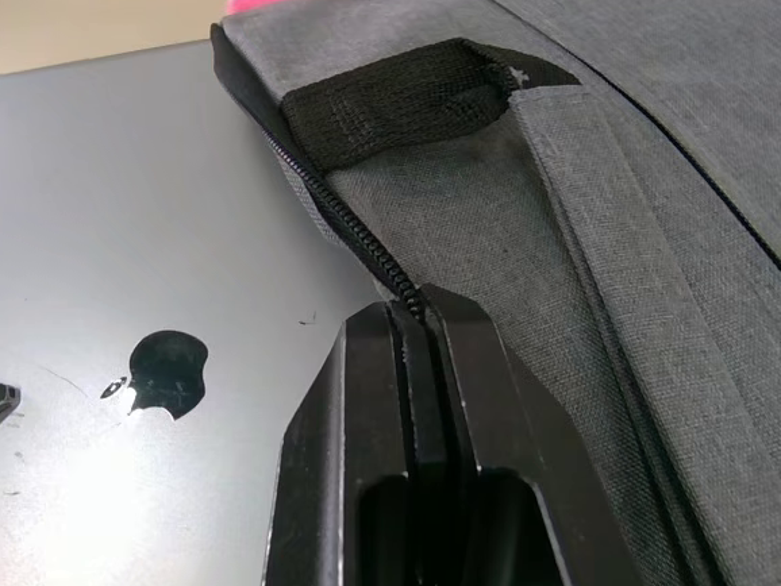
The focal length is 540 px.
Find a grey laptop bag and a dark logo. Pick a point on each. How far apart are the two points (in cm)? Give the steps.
Grey laptop bag: pixel (618, 154), depth: about 11.0 cm
Dark logo: pixel (161, 373), depth: about 14.2 cm
Offset across the image: about 11.7 cm
Depth offset = 14.2 - 11.0 = 3.2 cm
Straight-line distance = sqrt(offset across the image^2 + depth offset^2) = sqrt(11.7^2 + 3.2^2) = 12.1 cm
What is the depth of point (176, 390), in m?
0.14
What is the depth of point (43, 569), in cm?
12.0
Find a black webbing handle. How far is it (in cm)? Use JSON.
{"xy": [403, 95], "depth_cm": 12.5}
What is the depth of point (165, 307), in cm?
15.3
